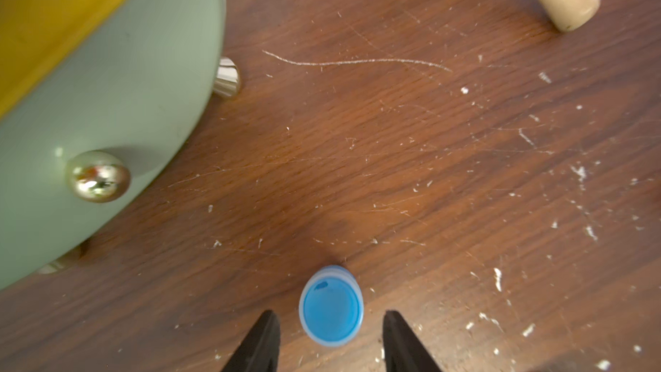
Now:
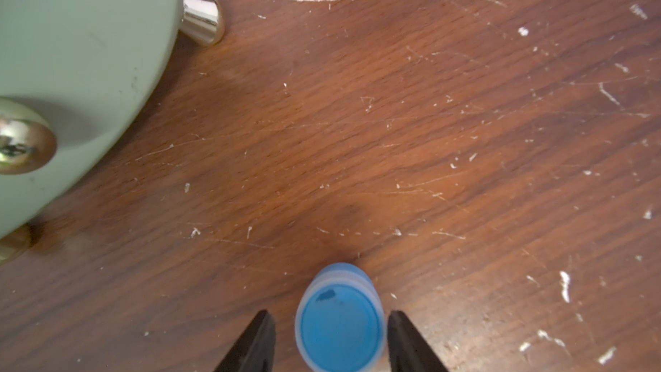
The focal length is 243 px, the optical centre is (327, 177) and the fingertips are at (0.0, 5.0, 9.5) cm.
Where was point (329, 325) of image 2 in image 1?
[323, 306]
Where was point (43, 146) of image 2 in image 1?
[124, 182]
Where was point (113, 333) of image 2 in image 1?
[149, 326]
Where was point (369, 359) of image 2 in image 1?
[351, 330]
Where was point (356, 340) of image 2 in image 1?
[342, 316]
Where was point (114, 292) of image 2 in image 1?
[150, 293]
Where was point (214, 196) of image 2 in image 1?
[232, 214]
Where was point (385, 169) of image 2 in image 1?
[365, 192]
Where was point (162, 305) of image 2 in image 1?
[189, 303]
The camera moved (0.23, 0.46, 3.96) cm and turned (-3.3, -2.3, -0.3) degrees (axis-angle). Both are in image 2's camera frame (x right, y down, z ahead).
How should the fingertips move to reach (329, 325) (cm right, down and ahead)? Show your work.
In image 1: (323, 306)
Lens distortion: small, but non-square pixels can throw off triangulation
Depth by eye ~ 8.5 cm
Right of the camera ~ 0.1 cm
Down from the camera ~ 4.8 cm
From the fingertips = (right, down, depth) - fingertips = (0.1, 4.8, 8.5) - (0.0, 5.0, 9.5) = (0.1, -0.2, -1.0) cm
Would closing now pinch that exact spot? yes
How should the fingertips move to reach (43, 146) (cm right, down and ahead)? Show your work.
In image 1: (124, 182)
Lens distortion: small
Without the rotation = (124, 182) rotated by (3.3, 2.3, 0.3) degrees = (140, 167)
Parallax in x = 140 - 43 = 97 px
Pixels from centre = 140 - 327 = -187 px
Depth = (focal length * move right - pixels from centre * move ahead) / parallax = (243 * 0.23 - (-187) * 3.96) / 97 = (55.89 - (-740.52)) / 97 = 796.41 / 97 = 8.2 cm
Right of the camera = (x - centre x) * depth / focal length = (43 - 327) * 8.2 / 243 = -9.6 cm
Down from the camera = (y - centre y) * depth / focal length = (146 - 177) * 8.2 / 243 = -1.0 cm
From the fingertips = (right, down, depth) - fingertips = (-9.6, -1.0, 8.2) - (0.0, 5.0, 9.5) = (-9.6, -6.0, -1.3) cm
Would closing now pinch that exact spot? no
